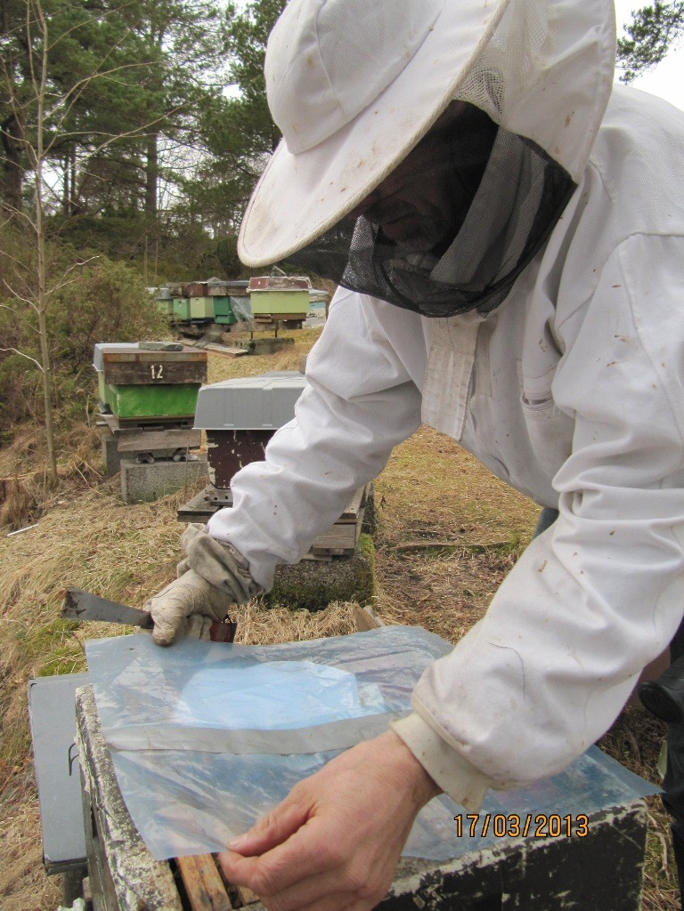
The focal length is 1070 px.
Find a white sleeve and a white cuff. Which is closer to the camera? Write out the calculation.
White sleeve: pixel (326, 439), depth: about 151.8 cm
White cuff: pixel (443, 762), depth: about 108.1 cm
Compare the depths: 108.1 < 151.8
Closer to the camera: white cuff
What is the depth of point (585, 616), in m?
1.064
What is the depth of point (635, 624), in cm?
106.7
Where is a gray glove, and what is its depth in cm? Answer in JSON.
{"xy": [200, 589], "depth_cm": 147.4}
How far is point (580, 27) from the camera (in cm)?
107.5
